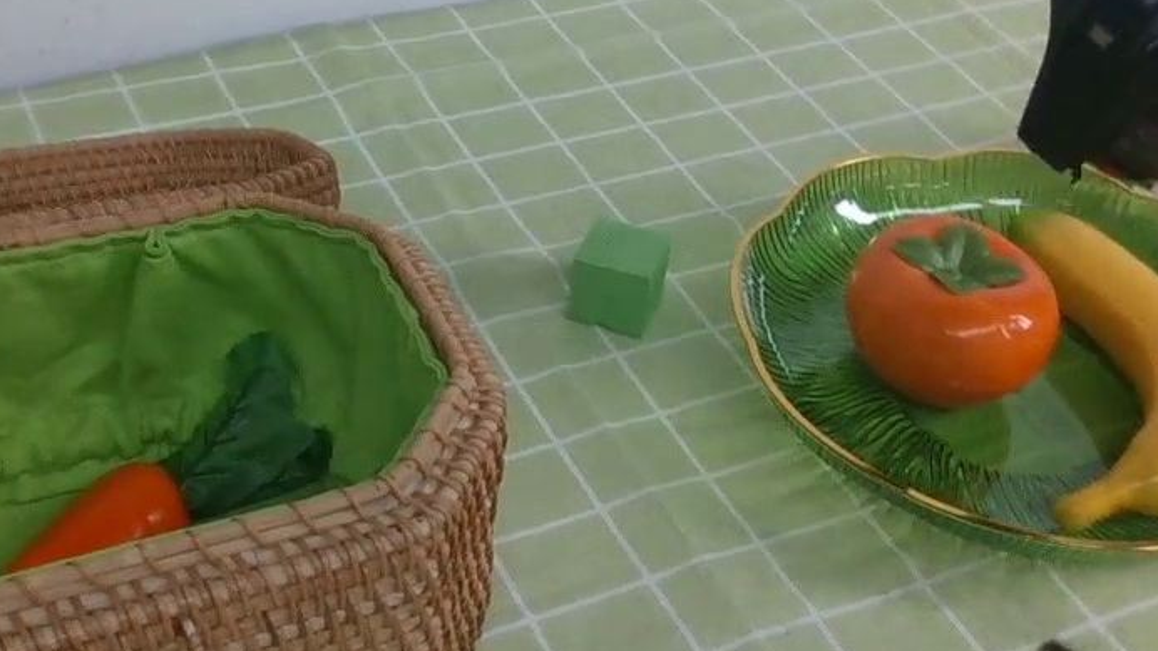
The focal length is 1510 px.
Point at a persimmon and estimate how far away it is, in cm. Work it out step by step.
Position in the image: (951, 300)
Endpoints: (864, 249), (1035, 377)
Size in pixels = √((1035 - 864)² + (377 - 249)²) = 214 px
True size ≈ 8.1 cm
Depth = focal length · true size / size in pixels = 1510 · 8.1 / 214 = 57.2 cm
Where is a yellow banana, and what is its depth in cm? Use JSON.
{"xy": [1130, 308], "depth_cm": 60.1}
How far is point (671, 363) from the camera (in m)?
0.632
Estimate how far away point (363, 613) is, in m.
0.420
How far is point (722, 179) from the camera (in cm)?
73.6
